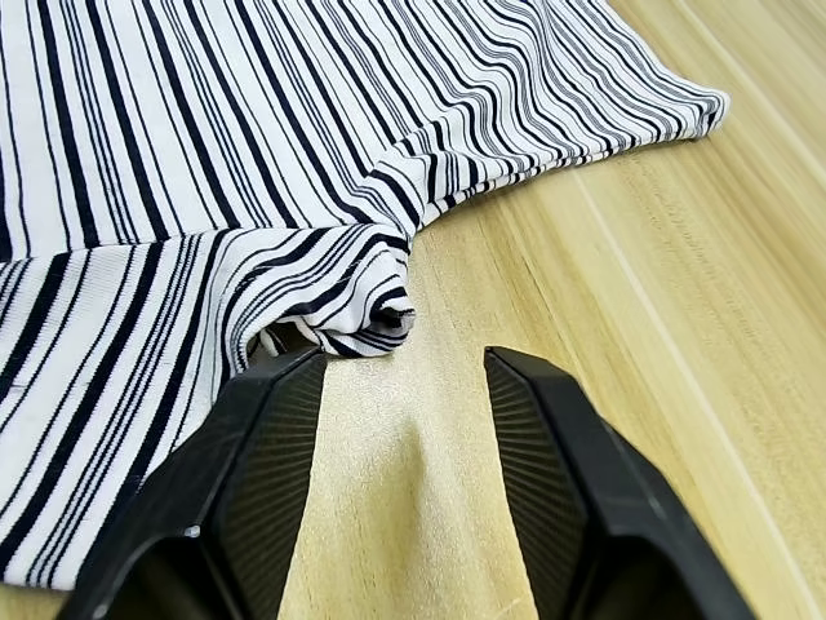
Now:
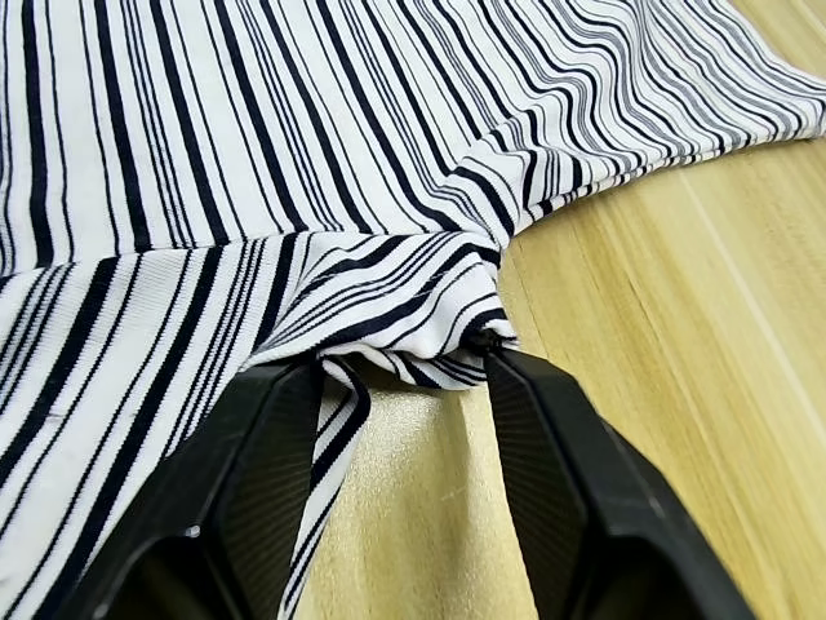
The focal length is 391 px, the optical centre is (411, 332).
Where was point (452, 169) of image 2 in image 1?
[369, 172]
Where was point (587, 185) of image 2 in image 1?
[484, 182]
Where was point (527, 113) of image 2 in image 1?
[433, 123]
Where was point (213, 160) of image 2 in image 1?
[154, 167]
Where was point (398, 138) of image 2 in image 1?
[321, 147]
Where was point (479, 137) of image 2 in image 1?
[393, 144]
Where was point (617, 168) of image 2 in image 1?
[510, 168]
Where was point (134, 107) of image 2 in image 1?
[82, 125]
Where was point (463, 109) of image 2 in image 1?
[381, 121]
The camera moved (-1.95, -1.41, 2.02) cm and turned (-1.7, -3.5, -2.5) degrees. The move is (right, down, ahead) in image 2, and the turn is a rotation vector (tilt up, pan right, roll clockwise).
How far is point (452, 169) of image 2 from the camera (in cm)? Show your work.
Same point in image 1: (369, 172)
Lens distortion: small
Without the rotation = (369, 172) rotated by (1.7, 3.5, 2.5) degrees = (400, 158)
Disparity in x = 400 - 452 = -52 px
Pixels from centre = 400 - 411 = -11 px
Depth = (focal length × move right - pixels from centre × move ahead) / disparity = (391 × (-1.95) - (-11) × 2.02) / (-52) = (-762.45 - (-22.22)) / (-52) = -740.23 / (-52) = 14.2 cm
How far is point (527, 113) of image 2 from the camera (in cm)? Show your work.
Same point in image 1: (433, 123)
Lens distortion: small
Without the rotation = (433, 123) rotated by (1.7, 3.5, 2.5) degrees = (467, 108)
Disparity in x = 467 - 527 = -60 px
Pixels from centre = 467 - 411 = 56 px
Depth = (focal length × move right - pixels from centre × move ahead) / disparity = (391 × (-1.95) - 56 × 2.02) / (-60) = (-762.45 - 113.12) / (-60) = -875.57 / (-60) = 14.6 cm
